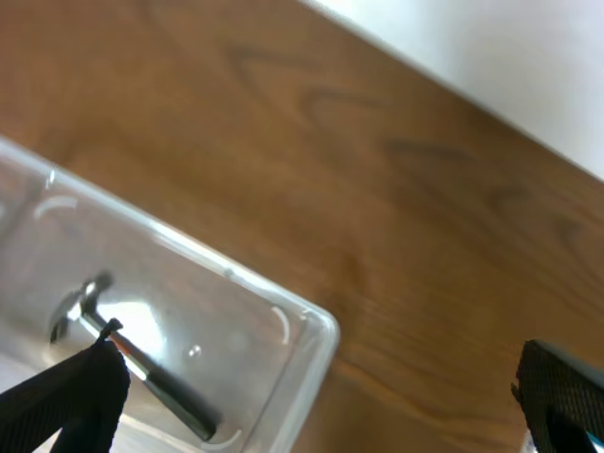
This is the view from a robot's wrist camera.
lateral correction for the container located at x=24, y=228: left
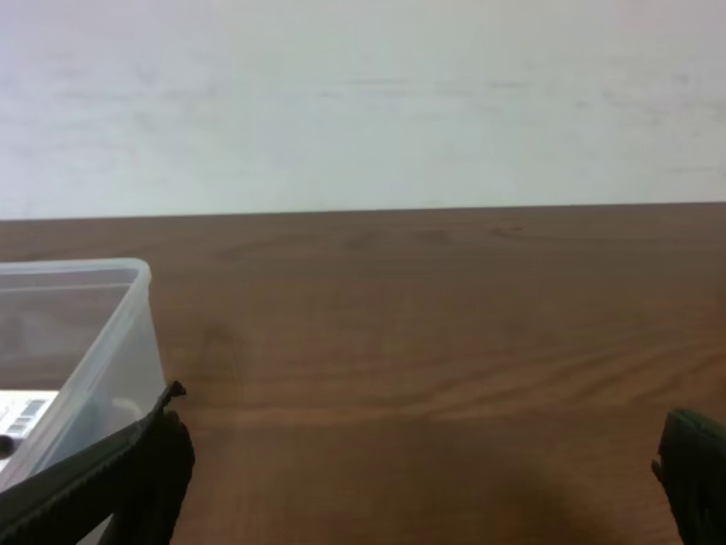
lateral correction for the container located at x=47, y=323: left
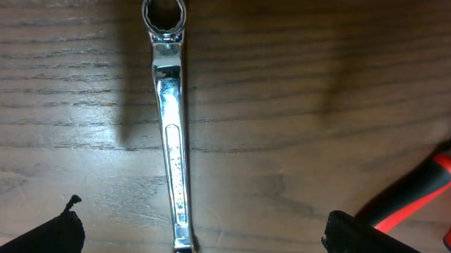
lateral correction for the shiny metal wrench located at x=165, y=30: left
